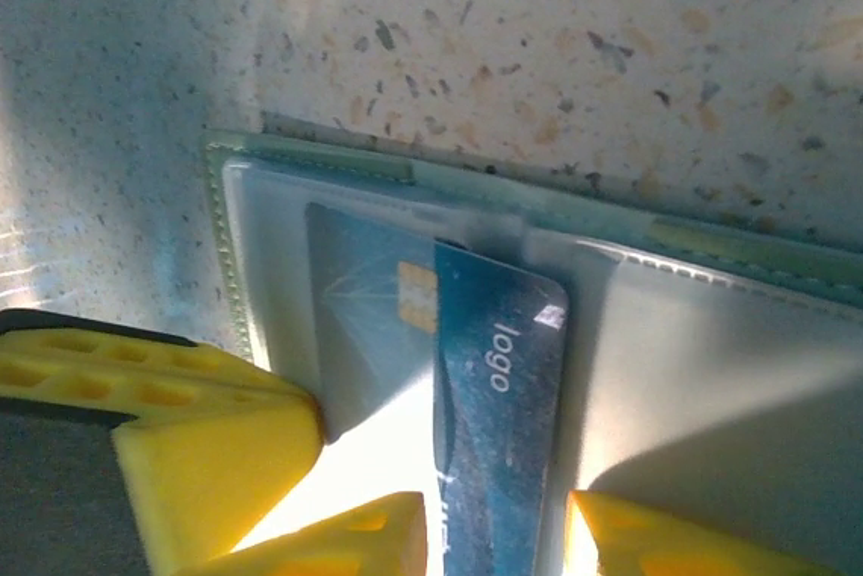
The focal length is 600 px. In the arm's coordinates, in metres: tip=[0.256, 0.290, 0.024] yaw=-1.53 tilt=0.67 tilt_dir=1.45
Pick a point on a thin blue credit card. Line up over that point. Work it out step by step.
Thin blue credit card: at (503, 313)
Spot straight below the gripper: (519, 498)
Gap right in the picture ≈ -0.002 m
Gap up in the picture ≈ 0.033 m
Picture right, in the arm's axes = (cos(yaw), sin(yaw)) = (cos(-1.53), sin(-1.53)) = (0.041, -0.999)
Picture up, in the arm's axes = (-sin(yaw), cos(yaw)) = (0.999, 0.041)
Move = gap right * picture right + gap up * picture up = -0.002 * (0.041, -0.999) + 0.033 * (0.999, 0.041) = (0.033, 0.003) m
New position = tip + move = (0.256, 0.290) + (0.033, 0.003) = (0.289, 0.293) m
Length of the move = sqrt(0.033^2 + 0.003^2) = 0.033 m
Lined up before the move (within 0.02 m)? 0.033 >= 0.02, so no
